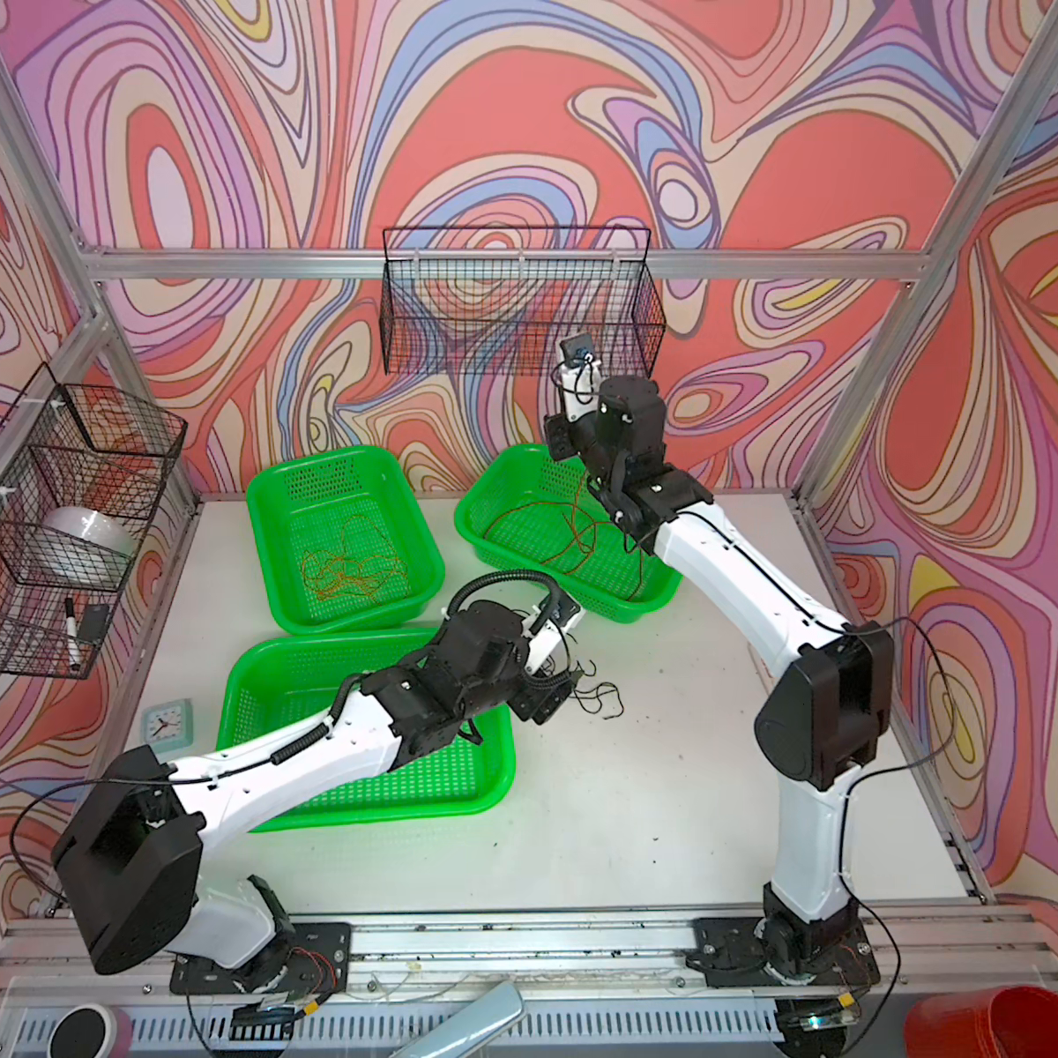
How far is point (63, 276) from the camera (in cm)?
90.1
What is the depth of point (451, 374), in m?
1.092
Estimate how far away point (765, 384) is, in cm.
112.0
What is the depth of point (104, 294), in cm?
94.2
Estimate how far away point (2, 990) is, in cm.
72.8
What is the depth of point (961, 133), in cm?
82.7
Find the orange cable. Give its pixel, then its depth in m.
(366, 562), 1.117 m
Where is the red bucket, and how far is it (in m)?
(993, 1017), 0.590 m
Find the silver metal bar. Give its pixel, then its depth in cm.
(482, 1019), 66.3 cm
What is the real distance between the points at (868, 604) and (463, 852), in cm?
79.9
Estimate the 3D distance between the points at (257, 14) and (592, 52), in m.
0.390
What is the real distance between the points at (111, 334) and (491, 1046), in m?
1.066
